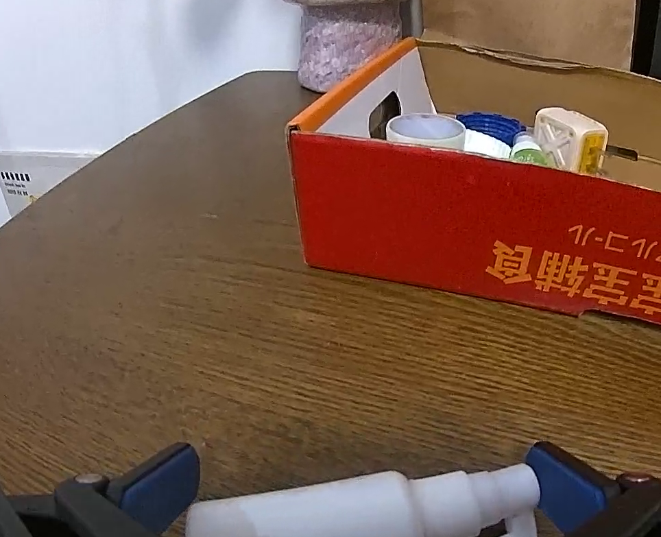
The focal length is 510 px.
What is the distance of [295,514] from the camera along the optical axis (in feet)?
0.387

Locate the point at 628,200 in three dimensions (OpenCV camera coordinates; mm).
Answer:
(110, -28, 167)

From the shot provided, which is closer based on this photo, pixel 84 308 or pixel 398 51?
pixel 84 308

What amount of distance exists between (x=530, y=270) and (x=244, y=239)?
0.152 meters

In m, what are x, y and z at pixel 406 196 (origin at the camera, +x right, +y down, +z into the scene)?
(0.030, -0.029, 0.206)

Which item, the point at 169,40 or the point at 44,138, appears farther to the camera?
the point at 44,138

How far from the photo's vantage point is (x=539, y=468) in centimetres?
12.2

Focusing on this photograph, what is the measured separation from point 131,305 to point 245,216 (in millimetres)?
91

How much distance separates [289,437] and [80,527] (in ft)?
0.343

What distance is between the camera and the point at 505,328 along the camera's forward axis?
0.209 m

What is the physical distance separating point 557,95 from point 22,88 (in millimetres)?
932

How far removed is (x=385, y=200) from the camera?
8.29 inches

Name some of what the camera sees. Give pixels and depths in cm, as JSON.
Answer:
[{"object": "tape roll", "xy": [425, 131], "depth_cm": 28.1}, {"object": "cream plug", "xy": [569, 138], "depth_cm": 30.0}, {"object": "white spray bottle", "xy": [312, 522], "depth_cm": 11.7}, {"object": "open red cardboard box", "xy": [572, 254], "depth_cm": 19.1}]

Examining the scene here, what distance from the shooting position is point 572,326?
0.678 ft

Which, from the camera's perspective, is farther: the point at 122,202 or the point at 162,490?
the point at 122,202

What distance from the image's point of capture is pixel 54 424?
0.589 ft

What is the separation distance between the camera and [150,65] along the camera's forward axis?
2.272 feet

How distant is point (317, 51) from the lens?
470 millimetres
